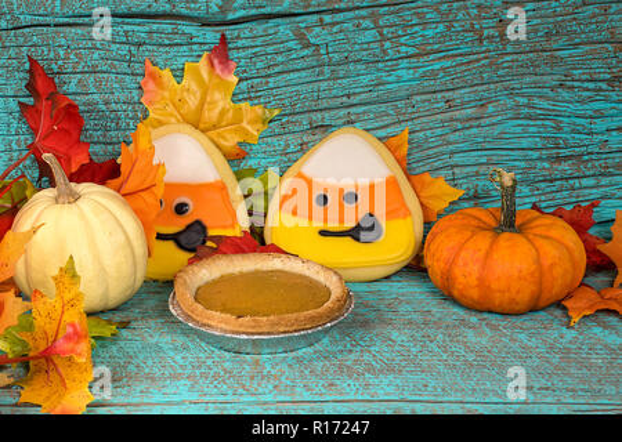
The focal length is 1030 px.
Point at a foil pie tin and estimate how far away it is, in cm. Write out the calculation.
Pixel: (259, 339)
Edges: (172, 312), (342, 319)
Size in the image = √((342 - 172)² + (319 - 312)²) = 170 px
Real size ≈ 10.7 cm
Distance = focal length × real size / size in the image = 1030 × 10.7 / 170 = 64.8 cm
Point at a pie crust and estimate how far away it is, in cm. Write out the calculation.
Pixel: (259, 264)
Edges: (174, 287), (347, 297)
Size in the image = √((347 - 174)² + (297 - 287)²) = 173 px
Real size ≈ 11.6 cm
Distance = focal length × real size / size in the image = 1030 × 11.6 / 173 = 69.1 cm
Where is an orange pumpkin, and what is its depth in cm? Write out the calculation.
Pixel: (505, 256)
Edges: (425, 249), (585, 263)
Size in the image = √((585 - 425)² + (263 - 249)²) = 161 px
Real size ≈ 11.2 cm
Distance = focal length × real size / size in the image = 1030 × 11.2 / 161 = 71.7 cm
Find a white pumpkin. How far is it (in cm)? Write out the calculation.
Pixel: (82, 239)
Edges: (32, 198), (137, 289)
Size in the image = √((137 - 32)² + (289 - 198)²) = 139 px
Real size ≈ 9.4 cm
Distance = focal length × real size / size in the image = 1030 × 9.4 / 139 = 69.7 cm
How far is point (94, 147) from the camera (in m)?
0.812
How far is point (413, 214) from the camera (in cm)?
78.6
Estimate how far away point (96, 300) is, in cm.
69.6
